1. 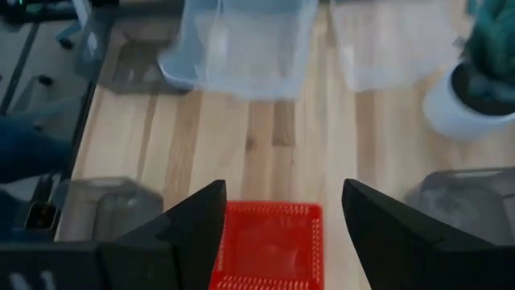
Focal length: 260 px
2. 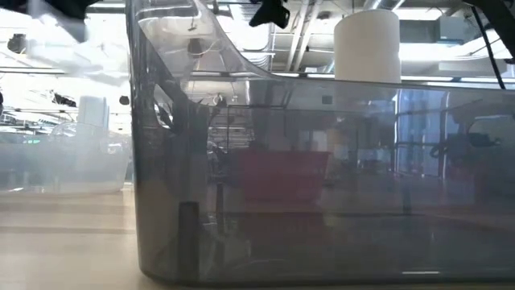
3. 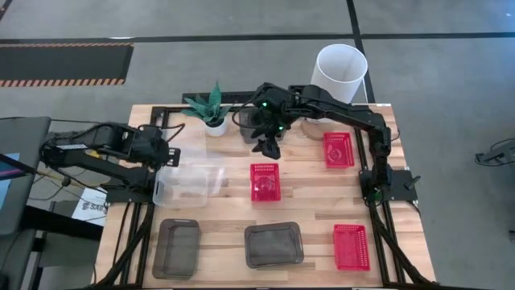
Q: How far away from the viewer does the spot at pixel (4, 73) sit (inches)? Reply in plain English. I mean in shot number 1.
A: In camera coordinates, the spot at pixel (4, 73) has a depth of 70.4 inches.
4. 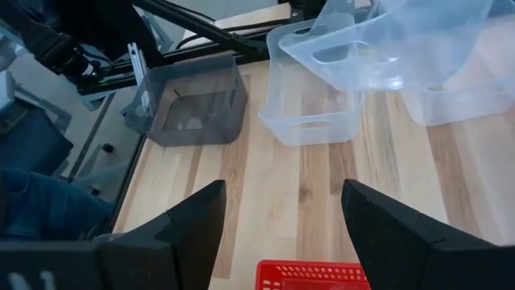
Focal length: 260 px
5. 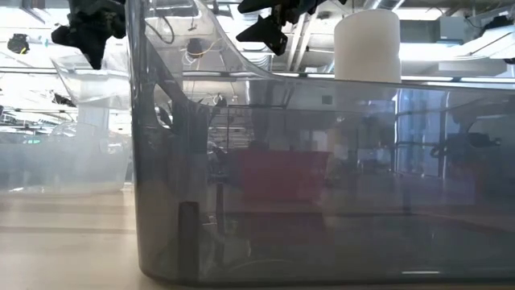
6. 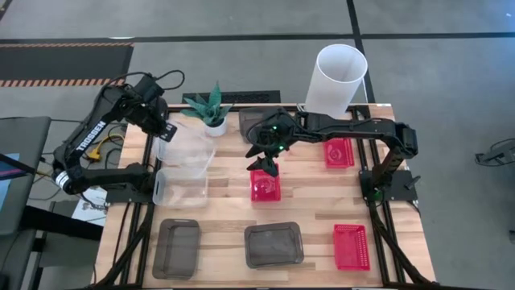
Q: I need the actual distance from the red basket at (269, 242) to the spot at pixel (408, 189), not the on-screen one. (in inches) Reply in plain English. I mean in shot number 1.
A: The red basket at (269, 242) and the spot at pixel (408, 189) sit about 8.4 inches from each other.
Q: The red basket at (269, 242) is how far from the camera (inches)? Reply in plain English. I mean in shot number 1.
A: Looking through the camera, the red basket at (269, 242) is about 14.9 inches away.
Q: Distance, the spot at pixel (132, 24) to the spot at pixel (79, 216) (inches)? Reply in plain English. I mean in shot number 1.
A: The actual distance between the spot at pixel (132, 24) and the spot at pixel (79, 216) is close to 15.6 inches.
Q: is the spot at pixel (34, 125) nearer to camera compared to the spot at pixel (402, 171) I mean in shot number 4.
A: No
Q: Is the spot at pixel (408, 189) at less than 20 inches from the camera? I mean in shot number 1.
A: Yes
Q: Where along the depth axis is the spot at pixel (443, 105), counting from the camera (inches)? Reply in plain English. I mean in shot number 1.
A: Relative to the camera, the spot at pixel (443, 105) sits at a depth of 13.7 inches.
